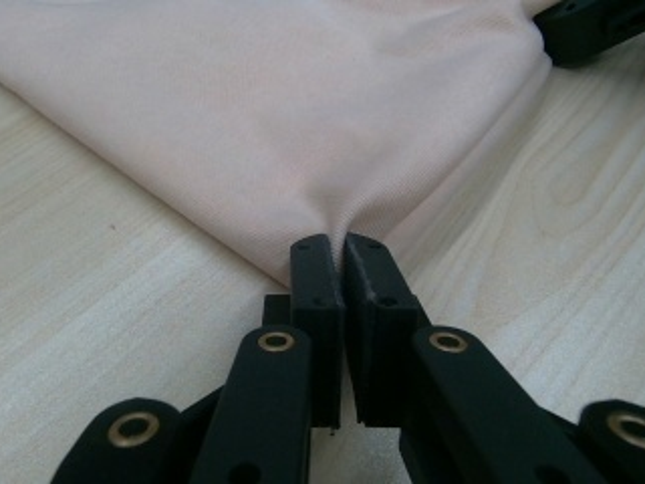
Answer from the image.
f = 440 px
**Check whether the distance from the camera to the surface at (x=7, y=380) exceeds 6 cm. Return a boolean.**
true

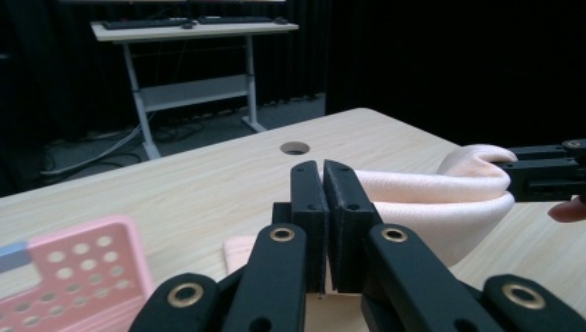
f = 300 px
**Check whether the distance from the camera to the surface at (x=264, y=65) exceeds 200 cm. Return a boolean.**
true

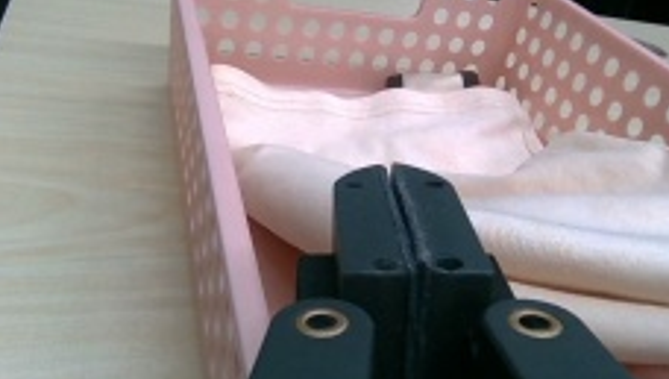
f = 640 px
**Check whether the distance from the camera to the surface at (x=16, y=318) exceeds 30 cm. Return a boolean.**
false

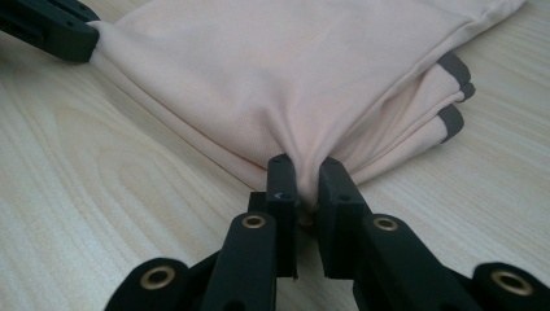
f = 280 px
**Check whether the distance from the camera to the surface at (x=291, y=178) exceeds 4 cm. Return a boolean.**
true

